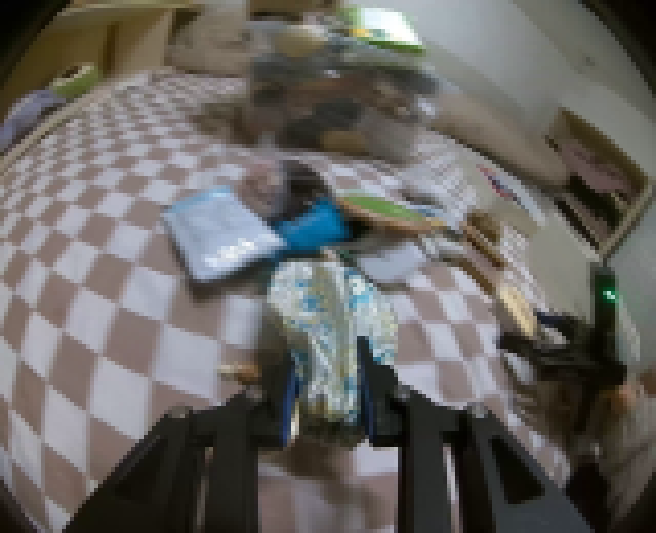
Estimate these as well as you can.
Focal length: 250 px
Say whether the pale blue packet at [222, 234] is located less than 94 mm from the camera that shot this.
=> No.
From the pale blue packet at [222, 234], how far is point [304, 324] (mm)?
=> approx 101 mm
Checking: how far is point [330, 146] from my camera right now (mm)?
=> Around 384 mm.
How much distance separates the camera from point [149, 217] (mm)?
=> 181 mm, roughly.
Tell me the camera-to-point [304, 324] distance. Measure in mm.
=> That's 112 mm.
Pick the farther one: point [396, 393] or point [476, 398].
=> Looks like point [476, 398].
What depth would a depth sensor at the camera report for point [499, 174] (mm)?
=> It's roughly 634 mm from the lens.
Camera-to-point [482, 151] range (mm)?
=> About 801 mm from the camera.
